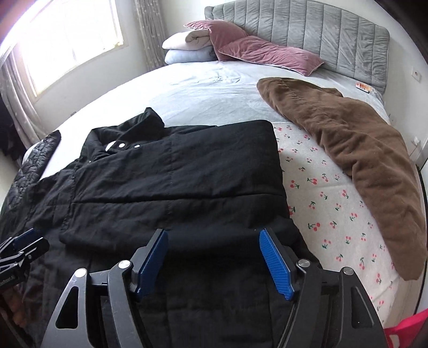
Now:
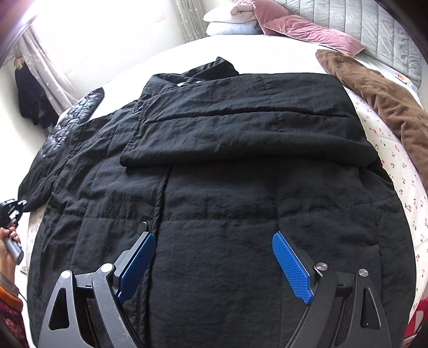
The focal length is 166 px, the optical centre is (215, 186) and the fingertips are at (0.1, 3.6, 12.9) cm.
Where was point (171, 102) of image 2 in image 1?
[92, 179]
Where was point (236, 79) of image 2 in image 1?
[147, 149]
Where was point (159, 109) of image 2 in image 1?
[83, 186]
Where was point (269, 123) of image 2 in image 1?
[157, 220]
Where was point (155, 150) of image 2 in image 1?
[78, 237]
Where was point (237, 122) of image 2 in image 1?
[132, 216]
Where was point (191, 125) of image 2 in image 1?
[100, 215]
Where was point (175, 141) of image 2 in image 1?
[90, 231]
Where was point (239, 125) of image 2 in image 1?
[132, 222]
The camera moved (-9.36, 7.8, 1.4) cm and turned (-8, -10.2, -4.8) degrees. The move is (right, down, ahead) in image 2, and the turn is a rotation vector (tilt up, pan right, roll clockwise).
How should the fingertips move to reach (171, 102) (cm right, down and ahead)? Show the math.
In image 1: (92, 179)
Lens distortion: too large to triangulate
Estimated depth ~ 24.4 cm
Right of the camera ~ -7.3 cm
Down from the camera ~ -14.1 cm
From the fingertips = (right, down, depth) - fingertips = (-7.3, -14.1, 24.4) - (0.1, 3.6, 12.9) = (-7.4, -17.7, 11.5) cm
If I closed now, would that point be between the fingertips? no
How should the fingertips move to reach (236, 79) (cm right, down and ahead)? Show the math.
In image 1: (147, 149)
Lens distortion: too large to triangulate
Estimated depth ~ 22.9 cm
Right of the camera ~ 3.5 cm
Down from the camera ~ -17.6 cm
From the fingertips = (right, down, depth) - fingertips = (3.5, -17.6, 22.9) - (0.1, 3.6, 12.9) = (3.4, -21.2, 10.0) cm
If I closed now, would that point be between the fingertips? no
